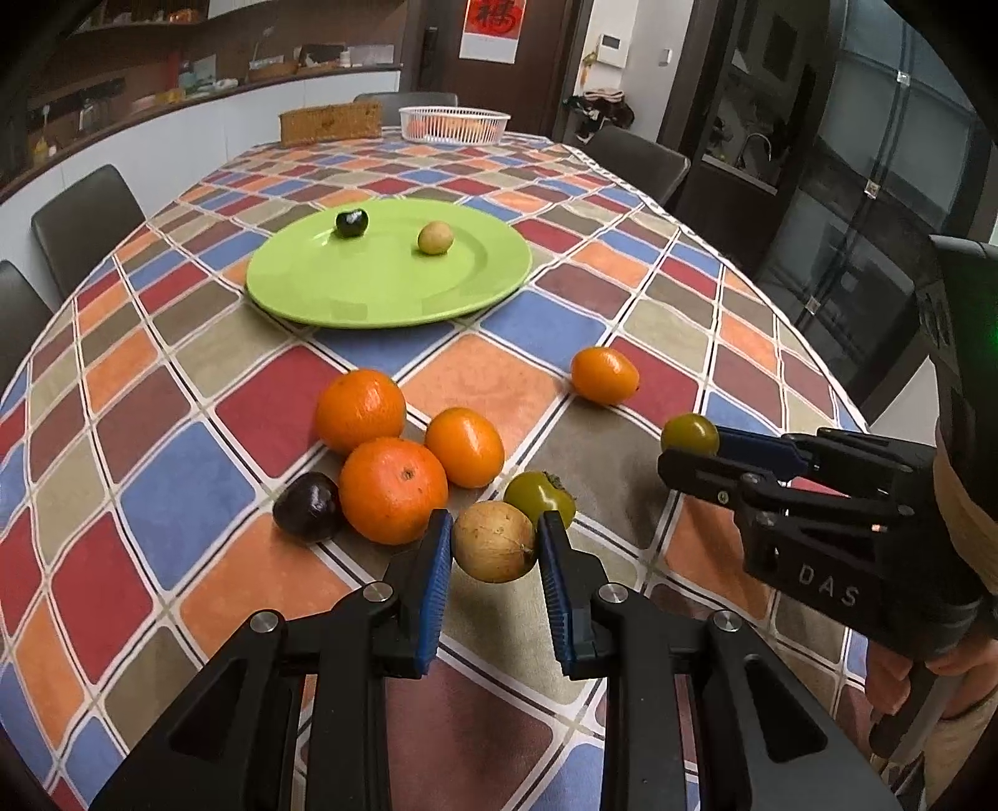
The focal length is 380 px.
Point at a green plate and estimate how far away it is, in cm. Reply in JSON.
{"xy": [306, 274], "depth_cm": 24.7}
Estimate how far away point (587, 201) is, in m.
0.477
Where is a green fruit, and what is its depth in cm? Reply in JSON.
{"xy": [535, 491], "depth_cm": 14.1}
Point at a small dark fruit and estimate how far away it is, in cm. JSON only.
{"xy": [306, 511], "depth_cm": 12.7}
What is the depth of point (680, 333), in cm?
27.5
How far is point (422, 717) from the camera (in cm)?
10.2
